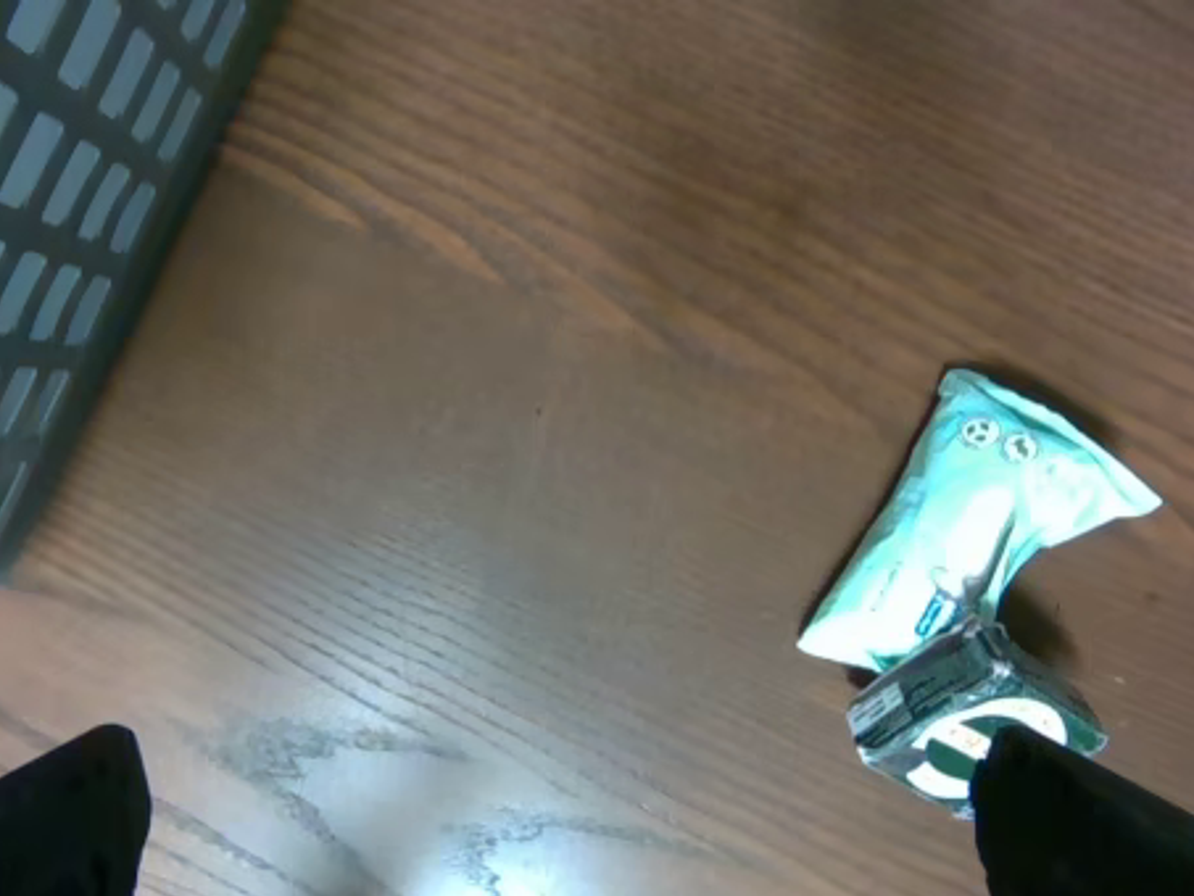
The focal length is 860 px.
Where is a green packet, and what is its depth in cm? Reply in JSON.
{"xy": [971, 686], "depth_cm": 28.9}
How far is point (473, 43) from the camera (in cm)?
33.7
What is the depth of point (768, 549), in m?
0.341
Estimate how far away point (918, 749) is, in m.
0.301
